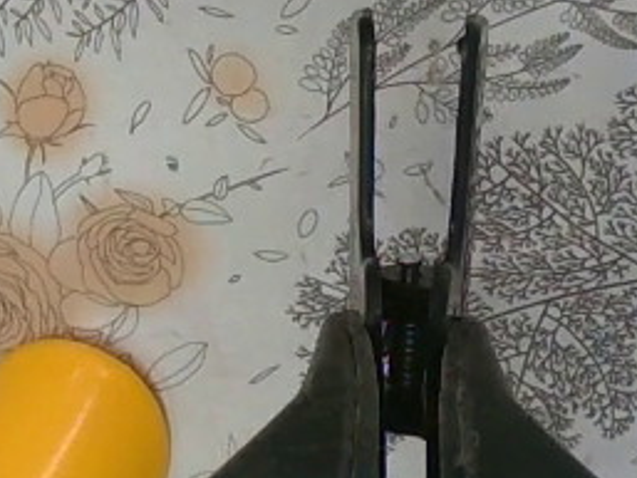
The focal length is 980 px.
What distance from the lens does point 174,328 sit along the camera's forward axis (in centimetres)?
24.4

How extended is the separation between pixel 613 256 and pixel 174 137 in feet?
0.338

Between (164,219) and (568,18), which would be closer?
(568,18)

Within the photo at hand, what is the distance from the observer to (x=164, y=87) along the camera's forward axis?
0.729ft

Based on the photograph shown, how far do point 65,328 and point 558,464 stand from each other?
0.182 m

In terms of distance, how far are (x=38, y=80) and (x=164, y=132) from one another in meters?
0.031

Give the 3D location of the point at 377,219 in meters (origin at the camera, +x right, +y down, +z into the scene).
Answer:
(0.014, -0.005, 0.223)

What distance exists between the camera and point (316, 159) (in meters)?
0.221

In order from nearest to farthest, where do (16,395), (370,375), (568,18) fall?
(370,375)
(568,18)
(16,395)

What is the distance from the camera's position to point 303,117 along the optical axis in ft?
0.716

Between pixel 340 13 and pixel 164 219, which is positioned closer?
pixel 340 13

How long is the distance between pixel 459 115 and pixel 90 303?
103mm

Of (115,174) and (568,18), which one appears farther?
(115,174)

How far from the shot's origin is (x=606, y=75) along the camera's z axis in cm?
20.1

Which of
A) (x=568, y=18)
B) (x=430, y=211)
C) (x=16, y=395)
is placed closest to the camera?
(x=568, y=18)

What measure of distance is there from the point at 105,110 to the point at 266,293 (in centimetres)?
5.6

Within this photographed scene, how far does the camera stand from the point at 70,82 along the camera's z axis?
22.6 cm

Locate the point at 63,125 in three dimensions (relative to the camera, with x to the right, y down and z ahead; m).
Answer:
(-0.058, -0.026, 0.230)

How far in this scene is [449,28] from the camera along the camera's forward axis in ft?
0.671

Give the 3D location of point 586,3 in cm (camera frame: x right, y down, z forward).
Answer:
(5.6, -4.9, 19.7)

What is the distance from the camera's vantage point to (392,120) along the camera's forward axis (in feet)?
0.703

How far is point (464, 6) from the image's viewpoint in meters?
0.202

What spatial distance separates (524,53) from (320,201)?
0.187 feet
